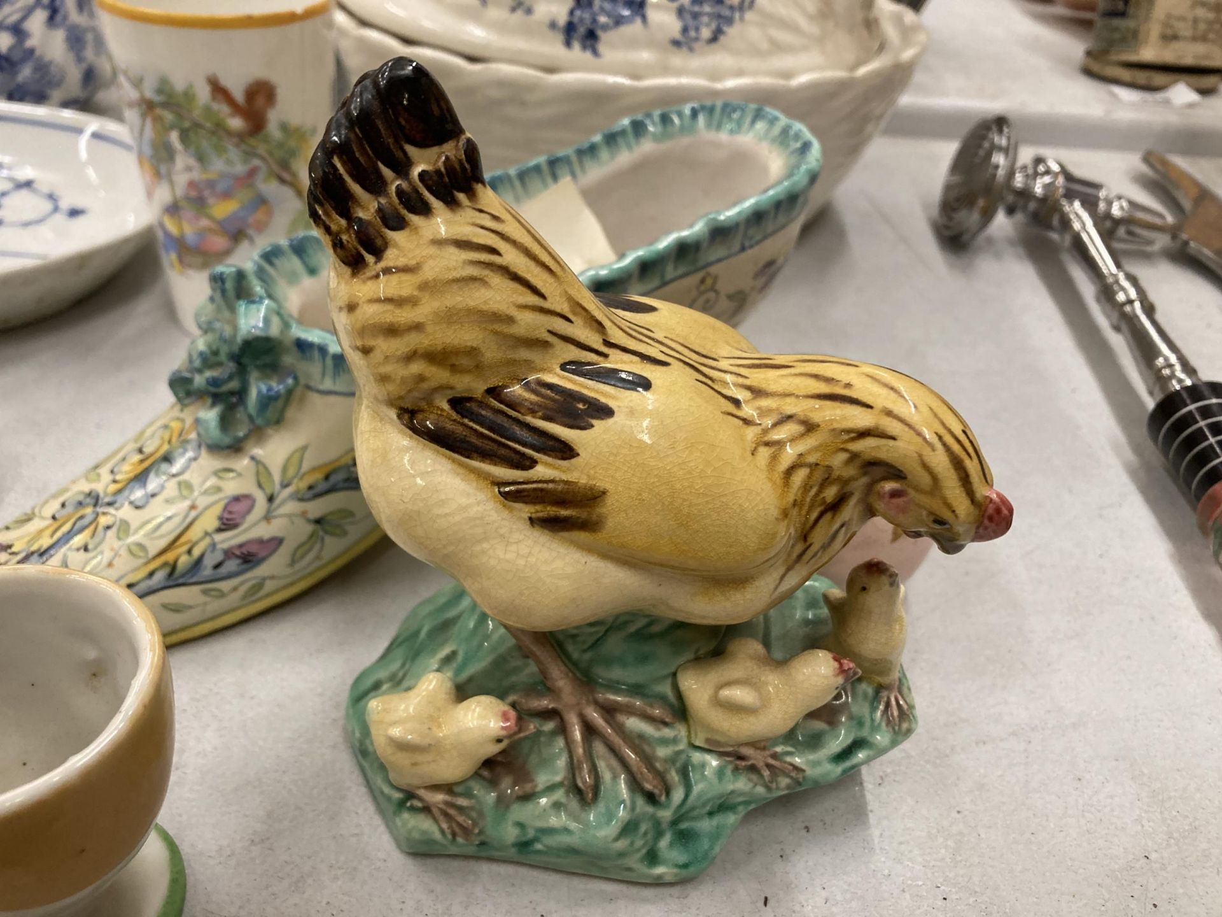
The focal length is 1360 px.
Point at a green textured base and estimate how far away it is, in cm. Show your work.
Position in the image: (621, 802)
Edge pixels: (352, 739), (909, 733)
Size in the image = sqrt((909 - 352)^2 + (739 - 733)^2) = 557 px
Actual size ≈ 10.8 cm
Depth = focal length * actual size / size in the image = 1360 * 10.8 / 557 = 26.4 cm
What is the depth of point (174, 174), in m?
0.353
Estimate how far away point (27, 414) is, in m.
0.370
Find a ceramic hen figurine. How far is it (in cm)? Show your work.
Position in the image: (596, 418)
Edge pixels: (308, 199), (962, 547)
Size in the image = sqrt((962 - 308)^2 + (547 - 199)^2) = 741 px
Actual size ≈ 12.5 cm
Depth = focal length * actual size / size in the image = 1360 * 12.5 / 741 = 22.9 cm
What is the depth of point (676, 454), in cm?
22.4
